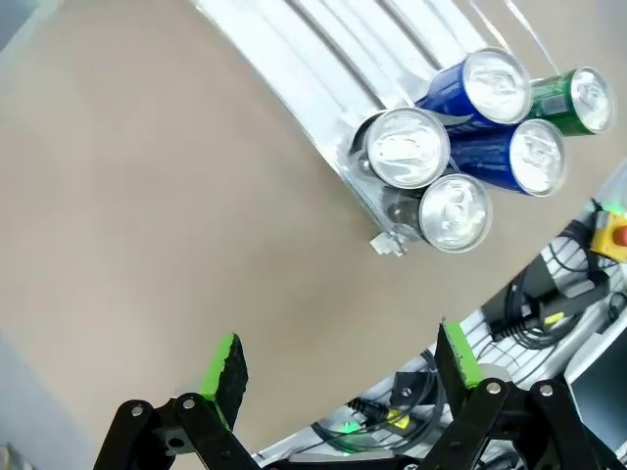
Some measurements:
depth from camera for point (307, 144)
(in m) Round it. about 0.33 m
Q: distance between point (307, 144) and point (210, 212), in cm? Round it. about 11 cm
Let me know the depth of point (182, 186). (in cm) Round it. about 33 cm
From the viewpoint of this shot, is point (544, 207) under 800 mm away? yes
